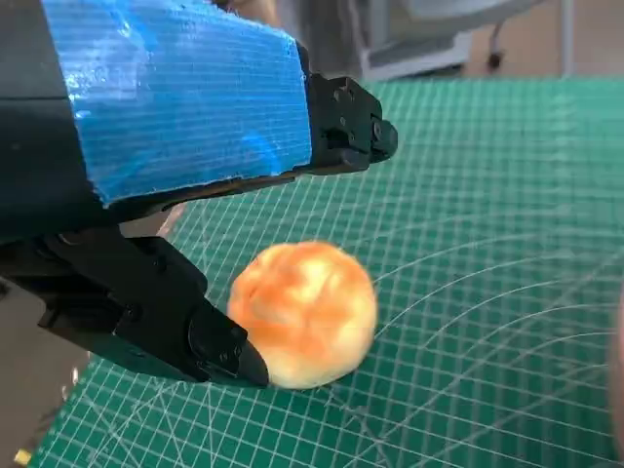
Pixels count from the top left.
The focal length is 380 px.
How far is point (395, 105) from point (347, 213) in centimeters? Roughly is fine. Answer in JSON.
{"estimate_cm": 12}
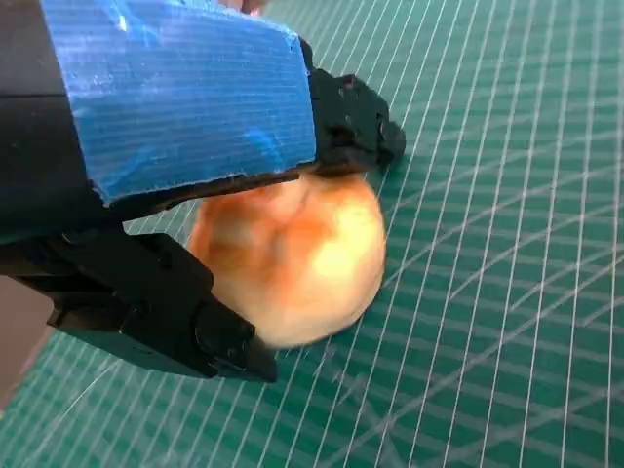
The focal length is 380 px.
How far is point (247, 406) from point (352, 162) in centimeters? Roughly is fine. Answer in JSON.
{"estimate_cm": 10}
